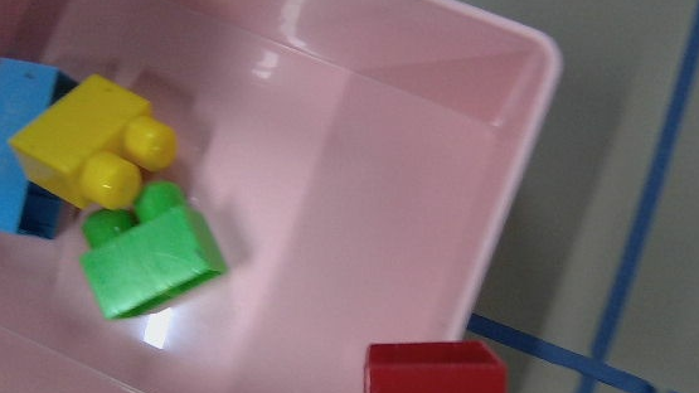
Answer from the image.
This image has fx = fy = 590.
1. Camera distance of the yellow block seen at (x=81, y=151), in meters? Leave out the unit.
0.312
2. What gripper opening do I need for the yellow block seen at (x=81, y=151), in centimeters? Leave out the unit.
7.3
